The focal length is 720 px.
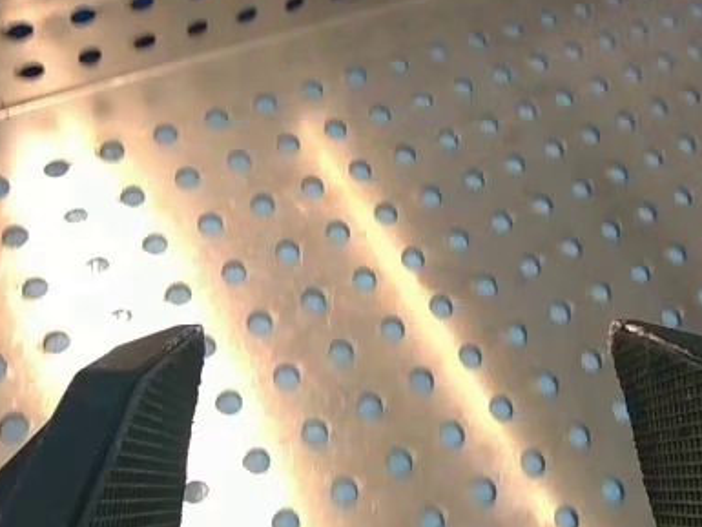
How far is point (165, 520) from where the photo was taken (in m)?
0.083

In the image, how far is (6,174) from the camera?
0.644 ft

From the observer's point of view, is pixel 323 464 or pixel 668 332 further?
pixel 323 464

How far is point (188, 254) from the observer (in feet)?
0.652

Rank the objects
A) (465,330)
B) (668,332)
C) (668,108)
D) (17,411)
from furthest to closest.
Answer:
(668,108) → (465,330) → (17,411) → (668,332)

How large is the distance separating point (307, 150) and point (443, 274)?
0.056m

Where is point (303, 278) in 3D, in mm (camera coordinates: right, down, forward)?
(-14, 4, 204)

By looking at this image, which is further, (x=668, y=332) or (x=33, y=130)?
(x=33, y=130)

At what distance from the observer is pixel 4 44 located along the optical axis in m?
0.185

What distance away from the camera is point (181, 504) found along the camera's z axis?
0.296ft

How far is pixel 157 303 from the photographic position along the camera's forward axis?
0.191 metres

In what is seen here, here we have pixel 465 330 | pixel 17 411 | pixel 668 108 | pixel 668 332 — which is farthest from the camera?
pixel 668 108

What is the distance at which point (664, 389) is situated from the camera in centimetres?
9.1

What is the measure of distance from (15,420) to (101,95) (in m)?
0.098

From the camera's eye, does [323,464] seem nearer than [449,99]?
Yes

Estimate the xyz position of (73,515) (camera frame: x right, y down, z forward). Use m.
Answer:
(-0.024, 0.022, 0.061)

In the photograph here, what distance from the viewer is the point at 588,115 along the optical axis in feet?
0.830

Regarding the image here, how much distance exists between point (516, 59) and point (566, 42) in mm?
24

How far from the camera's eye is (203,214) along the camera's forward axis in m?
0.205

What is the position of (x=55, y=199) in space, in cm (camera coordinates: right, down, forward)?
(-8.2, -1.8, 19.7)

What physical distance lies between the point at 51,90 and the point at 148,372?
0.158 meters

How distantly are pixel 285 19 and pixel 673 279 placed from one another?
150 mm
